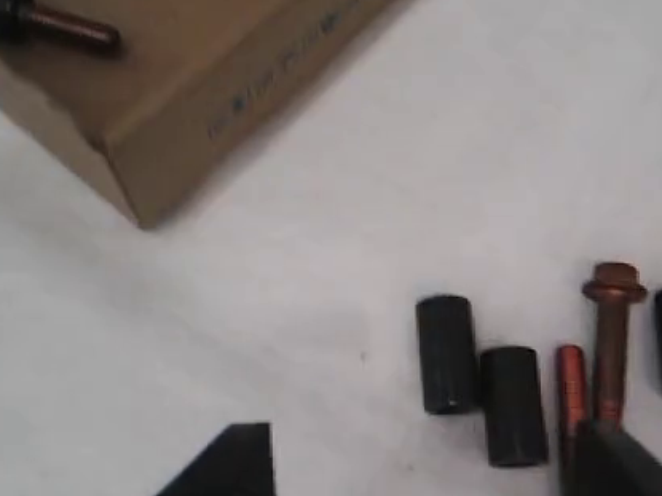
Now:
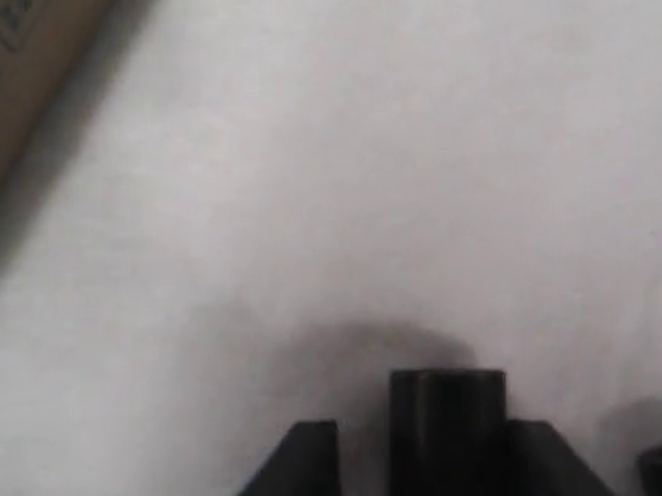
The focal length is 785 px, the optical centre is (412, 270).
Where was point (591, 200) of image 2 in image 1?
[499, 233]
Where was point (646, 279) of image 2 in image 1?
[517, 278]
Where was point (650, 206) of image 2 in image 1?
[528, 245]
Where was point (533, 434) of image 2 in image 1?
on the gripper
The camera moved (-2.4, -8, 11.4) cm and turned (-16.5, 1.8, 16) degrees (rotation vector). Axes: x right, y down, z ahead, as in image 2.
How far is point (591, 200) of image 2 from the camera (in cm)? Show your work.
Match in image 1: (499, 233)
Lens distortion: small
With the camera's turn undone = (499, 233) rotated by (16.5, -1.8, -16) degrees = (432, -21)
Shift in y = -21 - 200 = -221 px
Pixels from centre = -21 - 270 = -291 px
Depth = (focal length × move down - pixels from centre × move ahead) / shift = (785 × (-8) - (-291) × 11.4) / (-221) = (-6280 - (-3317.4)) / (-221) = -2962.6 / (-221) = 13.4 cm
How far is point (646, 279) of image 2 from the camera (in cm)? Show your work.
Match in image 1: (517, 278)
Lens distortion: small
With the camera's turn undone = (517, 278) rotated by (16.5, -1.8, -16) degrees = (462, 22)
Shift in y = 22 - 279 = -257 px
Pixels from centre = 22 - 270 = -248 px
Depth = (focal length × move down - pixels from centre × move ahead) / shift = (785 × (-8) - (-248) × 11.4) / (-257) = (-6280 - (-2827.2)) / (-257) = -3452.8 / (-257) = 13.4 cm
